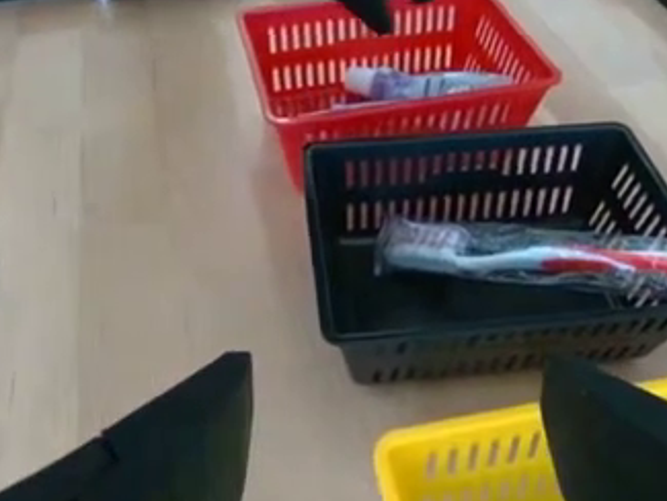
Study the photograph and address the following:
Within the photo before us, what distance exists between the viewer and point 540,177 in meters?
0.327

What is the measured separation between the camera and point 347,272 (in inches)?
12.70

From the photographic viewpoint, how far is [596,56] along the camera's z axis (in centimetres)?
46.0

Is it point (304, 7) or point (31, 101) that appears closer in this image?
point (304, 7)

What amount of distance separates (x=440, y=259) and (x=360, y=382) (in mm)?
68

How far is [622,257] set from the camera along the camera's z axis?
25.2 cm

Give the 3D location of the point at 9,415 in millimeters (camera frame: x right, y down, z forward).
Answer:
(-133, 68, 272)

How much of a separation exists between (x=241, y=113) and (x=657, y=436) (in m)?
0.370

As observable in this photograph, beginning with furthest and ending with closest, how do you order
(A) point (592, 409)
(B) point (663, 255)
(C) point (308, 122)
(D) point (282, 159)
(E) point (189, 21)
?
(E) point (189, 21) → (D) point (282, 159) → (C) point (308, 122) → (B) point (663, 255) → (A) point (592, 409)

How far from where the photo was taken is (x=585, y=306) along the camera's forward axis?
0.996 ft

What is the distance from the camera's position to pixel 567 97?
42.7cm

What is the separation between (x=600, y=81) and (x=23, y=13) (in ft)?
1.377

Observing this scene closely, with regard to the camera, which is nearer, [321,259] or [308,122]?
[321,259]

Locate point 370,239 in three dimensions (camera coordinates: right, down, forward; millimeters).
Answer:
(19, -6, 337)

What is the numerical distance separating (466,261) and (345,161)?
0.237 ft

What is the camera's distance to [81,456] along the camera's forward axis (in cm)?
6.9

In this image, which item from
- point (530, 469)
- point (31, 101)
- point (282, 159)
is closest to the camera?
point (530, 469)

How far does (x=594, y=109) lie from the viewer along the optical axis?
1.372 ft

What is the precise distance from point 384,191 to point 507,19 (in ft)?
0.443

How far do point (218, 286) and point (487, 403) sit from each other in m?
0.135

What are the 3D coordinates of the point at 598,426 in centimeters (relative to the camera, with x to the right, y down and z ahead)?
(3.5, 2.3, 8.6)

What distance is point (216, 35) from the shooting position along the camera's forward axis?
481 mm

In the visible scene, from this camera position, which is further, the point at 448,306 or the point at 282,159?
the point at 282,159
